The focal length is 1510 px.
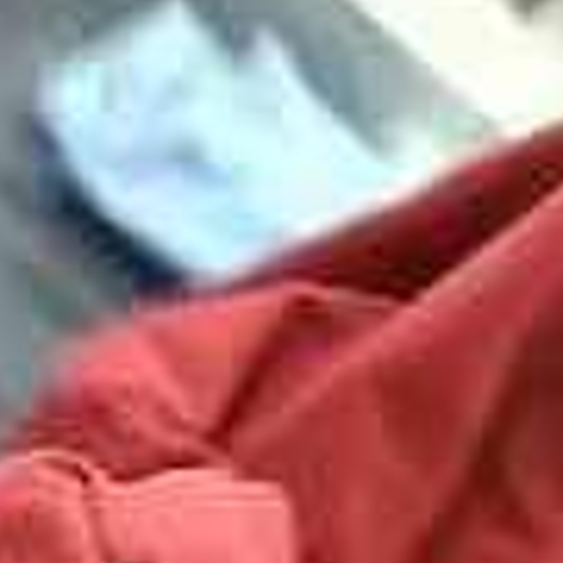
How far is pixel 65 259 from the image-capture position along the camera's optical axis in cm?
82.9

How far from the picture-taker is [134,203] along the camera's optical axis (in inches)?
34.74

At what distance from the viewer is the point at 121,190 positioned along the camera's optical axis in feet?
2.901

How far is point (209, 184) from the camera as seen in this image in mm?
924

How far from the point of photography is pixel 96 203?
2.850 ft

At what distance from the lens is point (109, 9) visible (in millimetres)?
989

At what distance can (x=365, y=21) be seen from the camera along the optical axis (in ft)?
3.650

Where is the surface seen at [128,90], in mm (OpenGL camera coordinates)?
(-96, 119, -945)

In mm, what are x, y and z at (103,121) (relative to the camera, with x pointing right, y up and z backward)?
(-108, 97, -916)

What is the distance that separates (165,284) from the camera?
85.1 centimetres

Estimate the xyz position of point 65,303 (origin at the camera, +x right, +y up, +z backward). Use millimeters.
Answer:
(-116, -11, -809)

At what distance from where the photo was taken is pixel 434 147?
105.3 centimetres
